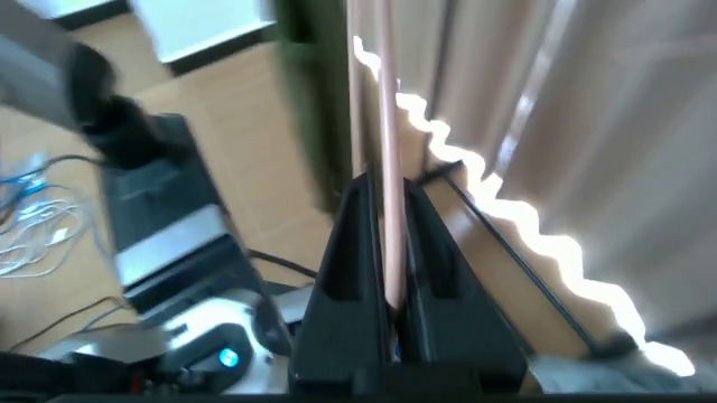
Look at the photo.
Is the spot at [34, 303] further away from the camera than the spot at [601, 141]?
yes
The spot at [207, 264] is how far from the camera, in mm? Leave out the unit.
449
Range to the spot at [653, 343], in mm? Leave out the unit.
946
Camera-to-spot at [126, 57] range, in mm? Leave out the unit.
2023
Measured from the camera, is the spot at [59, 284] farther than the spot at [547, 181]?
yes
